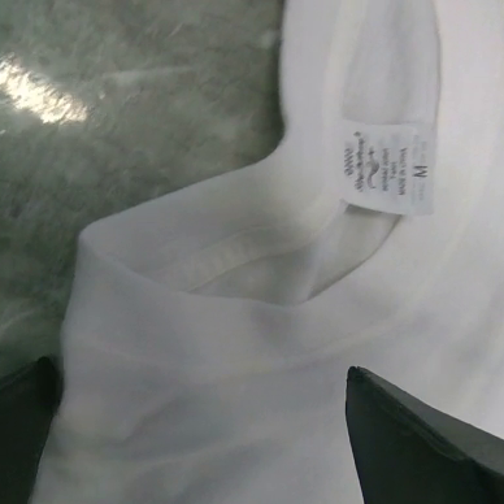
> To sit in the horizontal centre of the image, should the label at pixel (385, 168) move right or left?
(1) right
(2) left
(2) left
> In the picture, would the white t-shirt at pixel (198, 499) be moved right or left to get to the label at pixel (385, 168)?
(1) left
(2) right
(2) right
> In the picture, does the path from the white t-shirt at pixel (198, 499) to the label at pixel (385, 168) go down or up?
(1) down
(2) up
(2) up
> If the camera-carrying gripper advances 2.6 centimetres, do the fingertips travel past the point even with the label at pixel (385, 168)?
(1) Yes
(2) No
(2) No
